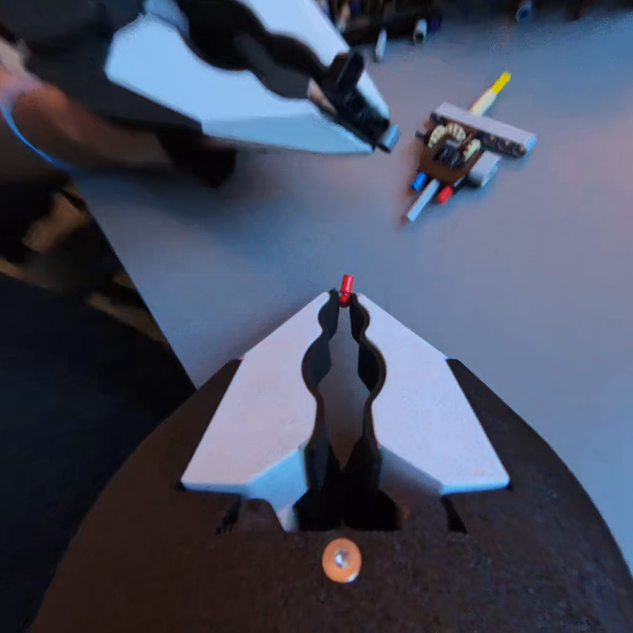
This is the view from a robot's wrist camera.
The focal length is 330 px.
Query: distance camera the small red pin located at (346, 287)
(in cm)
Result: ~14.8 cm.
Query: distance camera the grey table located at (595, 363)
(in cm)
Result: ~11.8 cm.
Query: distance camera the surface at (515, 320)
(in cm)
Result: ~13.5 cm.
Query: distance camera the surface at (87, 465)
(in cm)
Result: ~19.6 cm.
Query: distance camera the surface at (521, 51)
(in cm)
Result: ~17.5 cm.
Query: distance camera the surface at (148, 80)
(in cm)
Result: ~13.3 cm.
